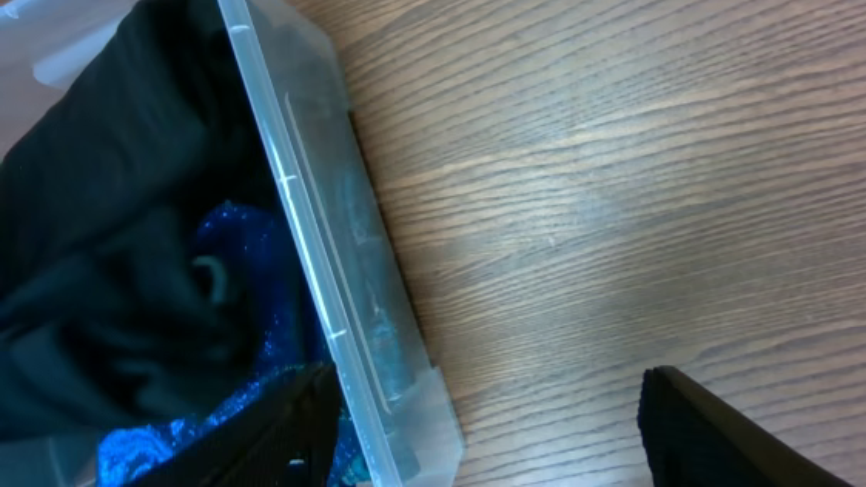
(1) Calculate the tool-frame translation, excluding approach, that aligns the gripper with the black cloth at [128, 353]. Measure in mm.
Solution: left: 187 millimetres, down: 104 millimetres
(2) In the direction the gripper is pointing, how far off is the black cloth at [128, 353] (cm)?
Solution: 12.9 centimetres
